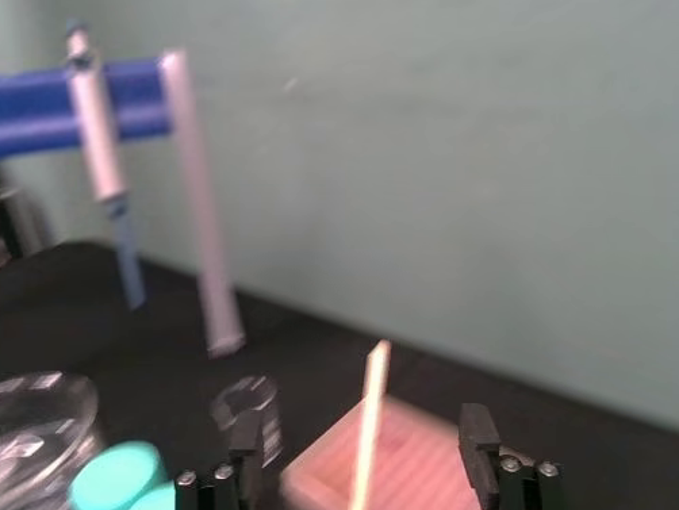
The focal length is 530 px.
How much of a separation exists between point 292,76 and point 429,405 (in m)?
0.571

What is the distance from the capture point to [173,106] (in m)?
0.469

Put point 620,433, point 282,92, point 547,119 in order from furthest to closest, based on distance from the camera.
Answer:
point 282,92
point 547,119
point 620,433

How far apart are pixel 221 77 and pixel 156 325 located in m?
0.506

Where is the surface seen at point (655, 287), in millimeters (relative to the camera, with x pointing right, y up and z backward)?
(365, -37, -619)

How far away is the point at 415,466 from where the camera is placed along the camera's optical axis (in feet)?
1.001

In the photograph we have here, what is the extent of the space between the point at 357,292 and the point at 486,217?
0.946ft

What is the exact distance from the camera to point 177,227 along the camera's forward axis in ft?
3.889

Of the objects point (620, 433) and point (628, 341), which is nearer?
point (620, 433)

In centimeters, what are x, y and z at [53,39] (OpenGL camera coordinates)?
(-64.9, 48.8, -117.4)

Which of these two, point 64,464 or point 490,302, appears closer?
point 64,464

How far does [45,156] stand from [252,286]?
787 mm

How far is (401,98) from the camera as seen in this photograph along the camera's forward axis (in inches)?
28.31

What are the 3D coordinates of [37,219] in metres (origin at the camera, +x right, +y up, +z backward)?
(-0.940, 0.110, -1.628)

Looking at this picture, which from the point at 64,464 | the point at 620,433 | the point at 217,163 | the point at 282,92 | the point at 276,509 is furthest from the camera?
the point at 217,163

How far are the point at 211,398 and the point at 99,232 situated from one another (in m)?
1.119

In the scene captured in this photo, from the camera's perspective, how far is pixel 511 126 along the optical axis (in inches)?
25.43

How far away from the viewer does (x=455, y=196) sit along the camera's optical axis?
731mm

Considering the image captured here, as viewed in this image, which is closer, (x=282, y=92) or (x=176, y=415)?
(x=176, y=415)

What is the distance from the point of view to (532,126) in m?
0.631

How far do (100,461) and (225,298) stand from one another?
0.282m

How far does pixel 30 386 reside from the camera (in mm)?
294

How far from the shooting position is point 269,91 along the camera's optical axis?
855 mm
